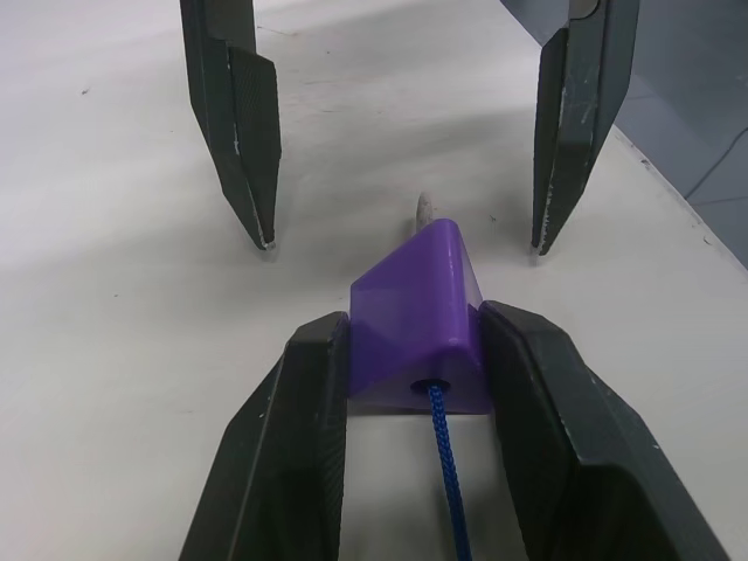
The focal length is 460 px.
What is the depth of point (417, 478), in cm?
8.9
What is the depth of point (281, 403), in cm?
6.7
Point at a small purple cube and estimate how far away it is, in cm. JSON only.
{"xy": [417, 317], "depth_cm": 8.3}
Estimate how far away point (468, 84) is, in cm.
17.1
